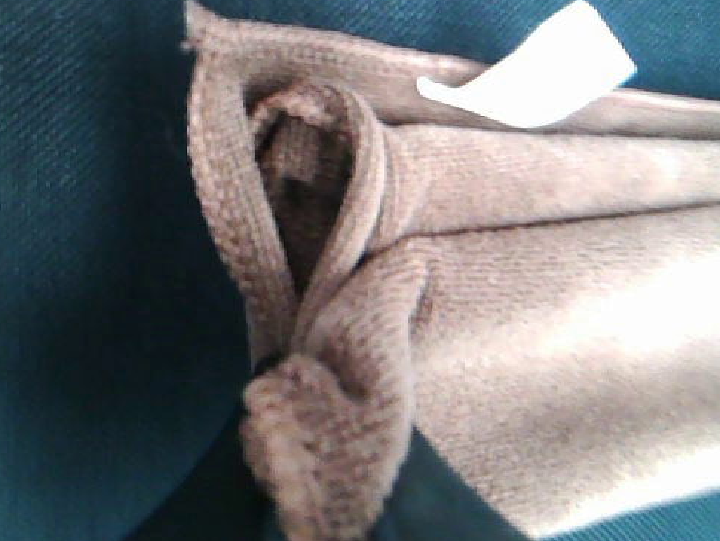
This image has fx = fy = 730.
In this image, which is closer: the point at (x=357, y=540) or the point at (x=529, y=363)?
The point at (x=357, y=540)
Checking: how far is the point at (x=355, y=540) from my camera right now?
8.0 centimetres
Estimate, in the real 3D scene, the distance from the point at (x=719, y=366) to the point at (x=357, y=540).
14.6 centimetres
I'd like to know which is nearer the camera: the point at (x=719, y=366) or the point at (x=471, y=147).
The point at (x=471, y=147)
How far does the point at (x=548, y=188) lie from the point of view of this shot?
17.1 centimetres
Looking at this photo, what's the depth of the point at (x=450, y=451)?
15.6 centimetres
